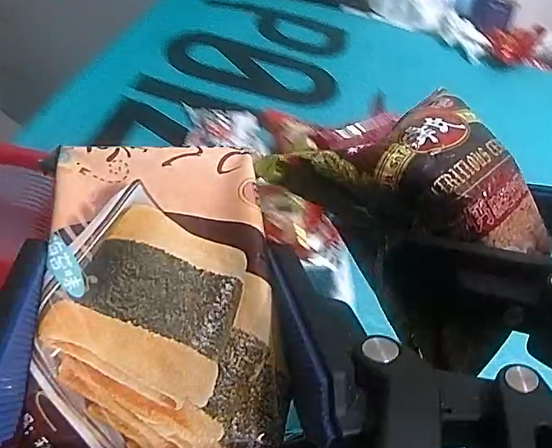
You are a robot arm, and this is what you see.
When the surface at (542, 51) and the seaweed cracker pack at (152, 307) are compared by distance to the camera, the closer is the seaweed cracker pack at (152, 307).
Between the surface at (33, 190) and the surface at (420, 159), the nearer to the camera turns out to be the surface at (420, 159).
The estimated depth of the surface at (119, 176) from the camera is 12 cm.
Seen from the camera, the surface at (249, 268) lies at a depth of 12 cm.
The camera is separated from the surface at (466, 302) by 12 cm.
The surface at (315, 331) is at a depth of 9 cm.
